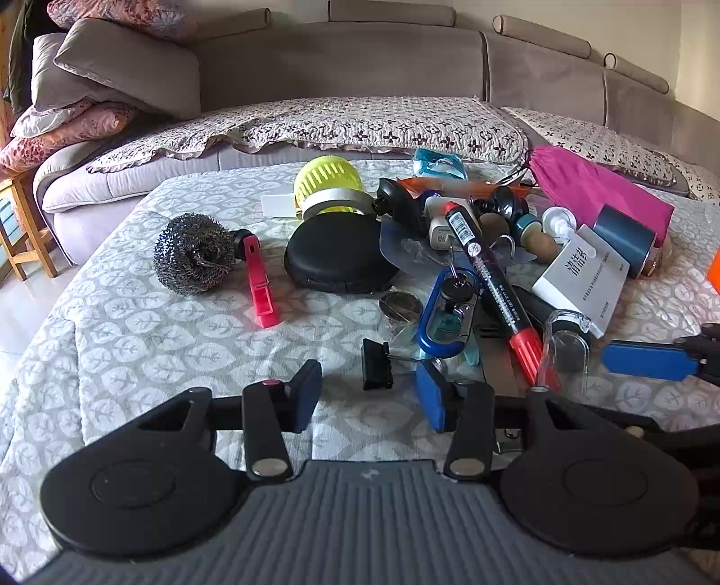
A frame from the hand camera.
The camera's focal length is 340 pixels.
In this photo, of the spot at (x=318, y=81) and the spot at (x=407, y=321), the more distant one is the spot at (x=318, y=81).
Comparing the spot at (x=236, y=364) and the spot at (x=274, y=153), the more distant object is the spot at (x=274, y=153).
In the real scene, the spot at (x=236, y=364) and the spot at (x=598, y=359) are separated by 19 centimeters, point to point.
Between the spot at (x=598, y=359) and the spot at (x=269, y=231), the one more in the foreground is the spot at (x=598, y=359).
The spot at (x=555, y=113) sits 123 centimeters from the camera.
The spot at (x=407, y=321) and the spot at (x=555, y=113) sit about 161 centimeters from each other.
